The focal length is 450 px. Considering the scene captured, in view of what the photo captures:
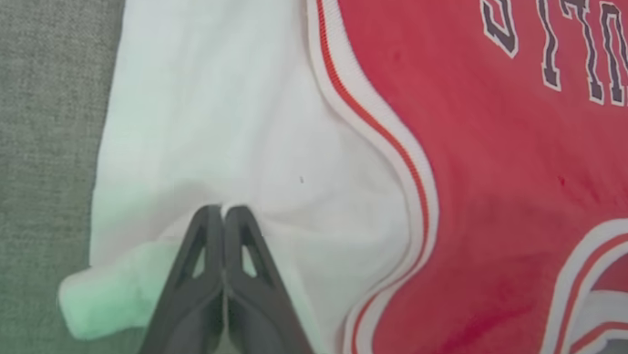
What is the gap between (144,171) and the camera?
0.393 ft

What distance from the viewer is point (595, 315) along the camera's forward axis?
211 millimetres

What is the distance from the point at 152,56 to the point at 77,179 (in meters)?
0.042

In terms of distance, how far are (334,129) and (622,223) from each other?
0.499 ft

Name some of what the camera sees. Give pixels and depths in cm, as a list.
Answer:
- white sleeve [214,101]: 13.0 cm

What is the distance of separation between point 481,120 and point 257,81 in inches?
3.69

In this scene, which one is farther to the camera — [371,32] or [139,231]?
[371,32]

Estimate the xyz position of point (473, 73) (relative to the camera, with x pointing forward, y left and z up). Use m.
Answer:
(0.186, -0.062, 0.041)

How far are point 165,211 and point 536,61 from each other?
175 millimetres

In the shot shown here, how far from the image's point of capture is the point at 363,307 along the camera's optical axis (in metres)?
0.142

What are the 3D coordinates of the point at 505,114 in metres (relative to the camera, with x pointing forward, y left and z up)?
(0.193, -0.076, 0.026)

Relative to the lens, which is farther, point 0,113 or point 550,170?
point 550,170

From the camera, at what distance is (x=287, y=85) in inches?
5.57

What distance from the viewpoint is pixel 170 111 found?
0.125 meters

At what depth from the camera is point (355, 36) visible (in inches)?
6.10

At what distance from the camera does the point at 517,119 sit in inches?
7.75

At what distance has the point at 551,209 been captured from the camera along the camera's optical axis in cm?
19.2

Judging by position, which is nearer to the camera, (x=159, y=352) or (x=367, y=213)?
(x=159, y=352)
